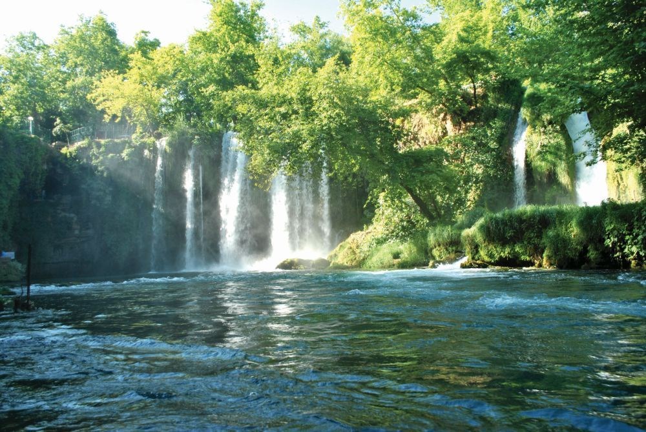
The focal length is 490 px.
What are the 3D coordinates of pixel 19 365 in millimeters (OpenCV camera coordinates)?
(-3178, 1571, 5176)

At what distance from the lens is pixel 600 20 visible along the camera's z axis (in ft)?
40.7

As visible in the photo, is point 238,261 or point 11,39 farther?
point 11,39

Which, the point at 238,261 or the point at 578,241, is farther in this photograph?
the point at 238,261

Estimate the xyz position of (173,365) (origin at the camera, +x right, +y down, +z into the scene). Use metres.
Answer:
(-1.50, 1.50, 4.95)

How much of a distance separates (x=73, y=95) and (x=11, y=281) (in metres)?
22.4

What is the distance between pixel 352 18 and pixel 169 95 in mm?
19113

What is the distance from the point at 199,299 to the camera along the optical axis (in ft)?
36.4

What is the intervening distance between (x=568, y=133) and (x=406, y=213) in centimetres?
769

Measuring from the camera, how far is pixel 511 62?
70.8 ft

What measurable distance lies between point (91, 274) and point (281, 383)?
30507 millimetres

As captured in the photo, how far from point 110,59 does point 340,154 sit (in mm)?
34143

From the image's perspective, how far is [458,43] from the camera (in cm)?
2305

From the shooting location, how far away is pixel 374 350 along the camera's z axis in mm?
5168

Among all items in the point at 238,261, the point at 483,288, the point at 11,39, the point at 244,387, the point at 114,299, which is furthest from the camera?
the point at 11,39

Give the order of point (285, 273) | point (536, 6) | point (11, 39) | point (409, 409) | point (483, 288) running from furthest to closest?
point (11, 39)
point (285, 273)
point (536, 6)
point (483, 288)
point (409, 409)

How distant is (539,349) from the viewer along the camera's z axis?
191 inches

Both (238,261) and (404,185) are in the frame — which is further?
(238,261)

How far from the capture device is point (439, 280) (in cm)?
1256

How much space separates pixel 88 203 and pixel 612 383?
111ft

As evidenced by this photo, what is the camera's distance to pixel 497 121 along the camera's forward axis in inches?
916

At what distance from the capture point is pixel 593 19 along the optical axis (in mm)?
12555

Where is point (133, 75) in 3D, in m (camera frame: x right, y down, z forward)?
(-13.62, -10.07, 35.47)
